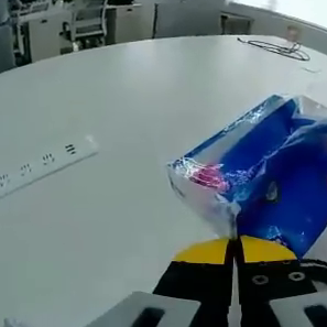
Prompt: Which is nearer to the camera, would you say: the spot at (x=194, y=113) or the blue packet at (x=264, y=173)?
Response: blue packet at (x=264, y=173)

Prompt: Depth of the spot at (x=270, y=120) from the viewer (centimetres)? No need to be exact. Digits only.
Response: 16

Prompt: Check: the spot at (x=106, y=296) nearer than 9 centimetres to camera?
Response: nope

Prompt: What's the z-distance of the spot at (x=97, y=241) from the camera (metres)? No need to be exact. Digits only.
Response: 0.24

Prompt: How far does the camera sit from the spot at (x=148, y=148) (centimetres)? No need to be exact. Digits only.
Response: 36

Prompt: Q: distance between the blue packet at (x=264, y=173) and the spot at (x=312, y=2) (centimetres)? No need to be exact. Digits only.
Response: 226

